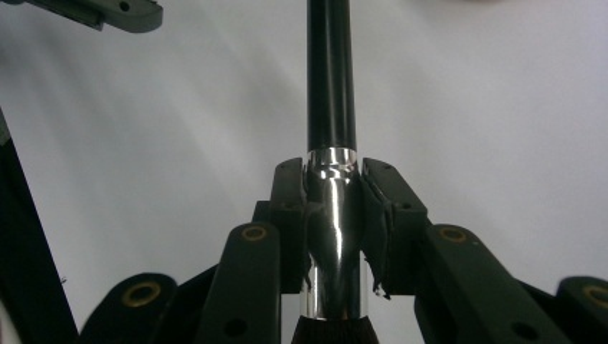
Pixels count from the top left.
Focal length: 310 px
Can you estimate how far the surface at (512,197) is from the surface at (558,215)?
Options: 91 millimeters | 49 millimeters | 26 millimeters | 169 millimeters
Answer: 26 millimeters
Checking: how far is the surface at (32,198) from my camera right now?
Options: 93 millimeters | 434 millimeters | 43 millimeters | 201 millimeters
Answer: 201 millimeters
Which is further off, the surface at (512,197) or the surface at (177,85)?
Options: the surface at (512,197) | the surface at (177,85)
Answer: the surface at (177,85)
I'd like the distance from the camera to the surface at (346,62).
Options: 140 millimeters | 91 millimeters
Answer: 91 millimeters
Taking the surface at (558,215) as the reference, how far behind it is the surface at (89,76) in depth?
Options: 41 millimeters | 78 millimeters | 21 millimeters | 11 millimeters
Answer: 41 millimeters
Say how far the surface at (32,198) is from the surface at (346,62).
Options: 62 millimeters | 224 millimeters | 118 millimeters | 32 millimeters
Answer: 224 millimeters
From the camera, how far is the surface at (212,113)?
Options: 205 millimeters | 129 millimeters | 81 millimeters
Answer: 205 millimeters
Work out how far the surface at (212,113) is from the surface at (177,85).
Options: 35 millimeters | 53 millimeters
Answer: 35 millimeters
